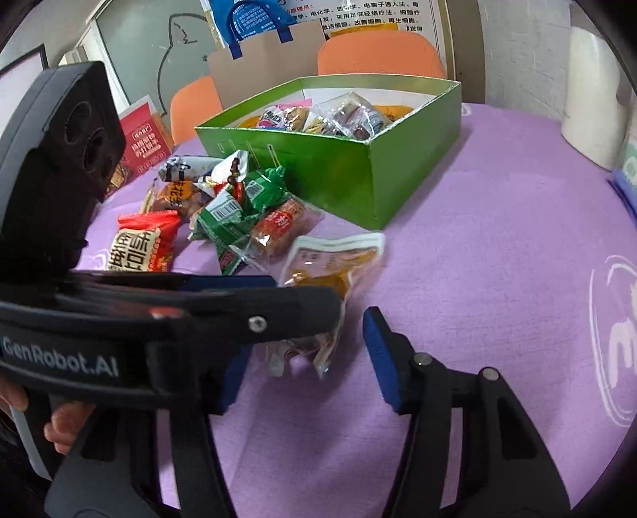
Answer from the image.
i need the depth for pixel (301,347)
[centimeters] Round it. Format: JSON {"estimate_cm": 12}
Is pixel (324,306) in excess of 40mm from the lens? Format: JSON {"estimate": true}
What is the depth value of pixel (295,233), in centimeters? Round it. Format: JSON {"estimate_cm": 17}
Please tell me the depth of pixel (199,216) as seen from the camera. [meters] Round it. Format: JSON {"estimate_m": 0.17}
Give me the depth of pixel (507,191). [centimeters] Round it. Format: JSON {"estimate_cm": 16}
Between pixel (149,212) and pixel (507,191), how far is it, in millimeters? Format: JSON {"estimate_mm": 338}
